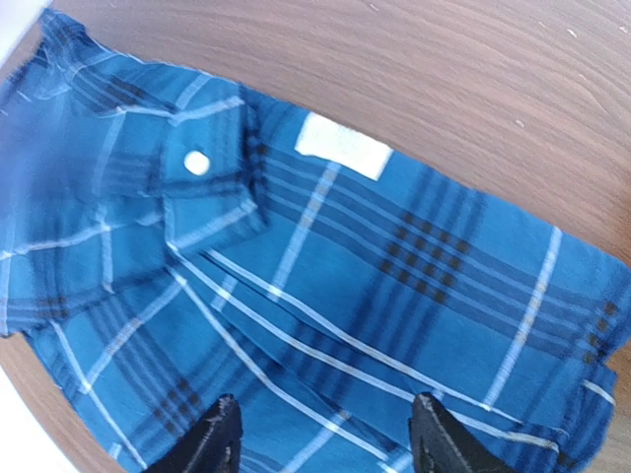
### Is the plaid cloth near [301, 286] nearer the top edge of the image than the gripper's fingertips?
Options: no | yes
yes

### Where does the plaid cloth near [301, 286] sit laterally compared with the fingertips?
left by 11 mm

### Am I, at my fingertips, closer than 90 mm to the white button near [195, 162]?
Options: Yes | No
No

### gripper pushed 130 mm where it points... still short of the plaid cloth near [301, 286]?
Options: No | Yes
No

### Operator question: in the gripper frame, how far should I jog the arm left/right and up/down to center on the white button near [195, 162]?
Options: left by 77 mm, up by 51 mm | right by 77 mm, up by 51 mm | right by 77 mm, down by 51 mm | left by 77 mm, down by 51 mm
left by 77 mm, up by 51 mm

